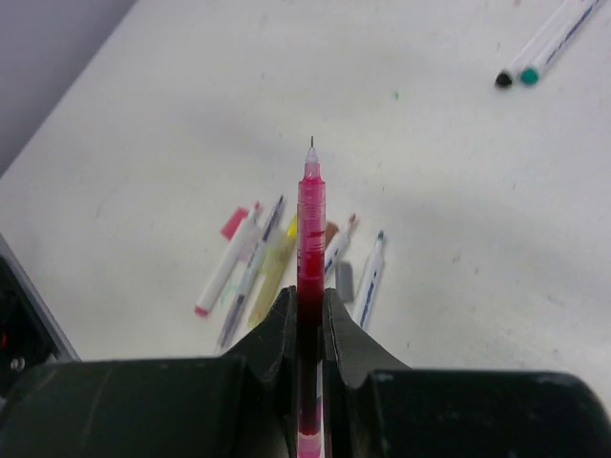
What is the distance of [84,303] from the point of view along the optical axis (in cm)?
39.6

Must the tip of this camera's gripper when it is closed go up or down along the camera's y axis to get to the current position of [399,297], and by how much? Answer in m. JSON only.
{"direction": "down", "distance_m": 0.026}

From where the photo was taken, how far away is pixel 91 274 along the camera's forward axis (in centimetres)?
40.8

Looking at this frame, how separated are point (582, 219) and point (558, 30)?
0.159 meters

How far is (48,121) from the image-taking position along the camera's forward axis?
0.578 m

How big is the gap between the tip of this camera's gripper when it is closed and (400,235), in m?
0.150

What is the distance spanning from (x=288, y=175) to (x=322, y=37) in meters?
0.164

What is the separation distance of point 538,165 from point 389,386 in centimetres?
28.0

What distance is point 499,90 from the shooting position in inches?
11.50

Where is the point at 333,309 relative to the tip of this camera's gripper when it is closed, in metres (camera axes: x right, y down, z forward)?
(0.008, 0.005, -0.036)

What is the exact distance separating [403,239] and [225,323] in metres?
0.160

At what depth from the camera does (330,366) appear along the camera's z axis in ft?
0.239

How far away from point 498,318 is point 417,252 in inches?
2.69

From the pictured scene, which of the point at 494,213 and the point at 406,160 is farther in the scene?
the point at 406,160

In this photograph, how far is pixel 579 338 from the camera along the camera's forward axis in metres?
0.217

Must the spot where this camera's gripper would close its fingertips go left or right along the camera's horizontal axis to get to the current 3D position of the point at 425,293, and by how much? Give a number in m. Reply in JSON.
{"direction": "right", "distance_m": 0.079}

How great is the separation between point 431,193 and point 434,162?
2.7cm

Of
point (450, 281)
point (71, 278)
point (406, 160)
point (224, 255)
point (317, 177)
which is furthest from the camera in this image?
point (71, 278)

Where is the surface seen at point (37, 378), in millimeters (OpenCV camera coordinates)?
(-25, 13, 33)

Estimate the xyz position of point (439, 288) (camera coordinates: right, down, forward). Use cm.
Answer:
(8.7, 3.7, 25.8)

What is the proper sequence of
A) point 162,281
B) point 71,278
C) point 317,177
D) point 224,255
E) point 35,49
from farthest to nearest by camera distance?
point 35,49
point 71,278
point 162,281
point 224,255
point 317,177

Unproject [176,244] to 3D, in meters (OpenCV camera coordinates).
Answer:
(-0.136, 0.010, 0.371)

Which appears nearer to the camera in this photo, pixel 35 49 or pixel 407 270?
pixel 407 270

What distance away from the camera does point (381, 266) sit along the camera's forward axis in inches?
11.00

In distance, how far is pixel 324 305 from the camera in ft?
0.388

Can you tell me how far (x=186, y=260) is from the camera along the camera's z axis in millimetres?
358

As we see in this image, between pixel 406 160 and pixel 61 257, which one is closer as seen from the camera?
pixel 406 160
